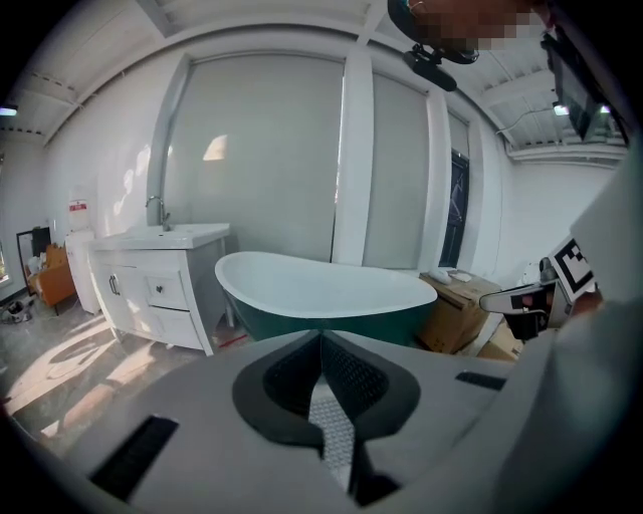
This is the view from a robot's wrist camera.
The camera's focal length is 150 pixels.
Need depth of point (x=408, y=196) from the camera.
Approximately 132.3 cm.
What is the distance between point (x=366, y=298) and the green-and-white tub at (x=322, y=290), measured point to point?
Approximately 37.3 cm.
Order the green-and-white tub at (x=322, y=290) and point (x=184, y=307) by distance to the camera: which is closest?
Point (x=184, y=307).
